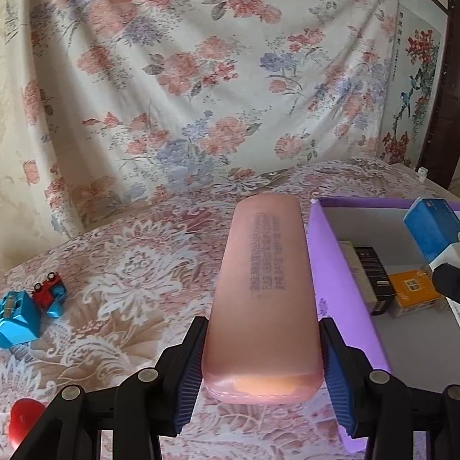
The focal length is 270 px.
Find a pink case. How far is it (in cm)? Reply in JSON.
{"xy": [263, 344], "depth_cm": 9.9}
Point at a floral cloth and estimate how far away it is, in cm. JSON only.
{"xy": [139, 275], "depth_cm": 35.4}
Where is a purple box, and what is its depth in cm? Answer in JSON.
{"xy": [420, 348], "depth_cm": 27.1}
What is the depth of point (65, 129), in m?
0.44
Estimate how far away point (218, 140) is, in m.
0.68
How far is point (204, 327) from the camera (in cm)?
10.6
